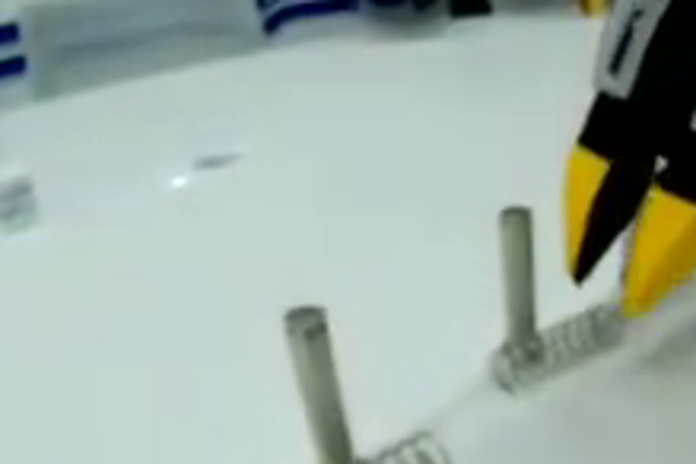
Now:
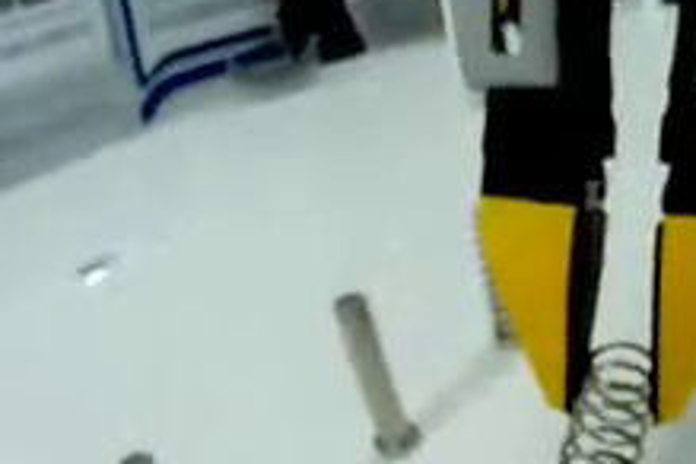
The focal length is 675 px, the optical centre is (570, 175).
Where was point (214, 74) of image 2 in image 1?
[340, 9]
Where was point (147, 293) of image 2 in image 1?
[273, 193]
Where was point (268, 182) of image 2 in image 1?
[397, 115]
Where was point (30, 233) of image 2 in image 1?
[147, 123]
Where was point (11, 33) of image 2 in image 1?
out of view
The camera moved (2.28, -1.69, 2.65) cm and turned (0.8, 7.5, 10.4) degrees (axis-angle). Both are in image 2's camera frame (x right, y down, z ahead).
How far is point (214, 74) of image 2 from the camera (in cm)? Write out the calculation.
Same point in image 1: (340, 9)
Lens distortion: too large to triangulate
Depth ≈ 218.9 cm
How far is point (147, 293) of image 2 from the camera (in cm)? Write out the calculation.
Same point in image 1: (273, 193)
Lens distortion: too large to triangulate
Depth ≈ 35.5 cm
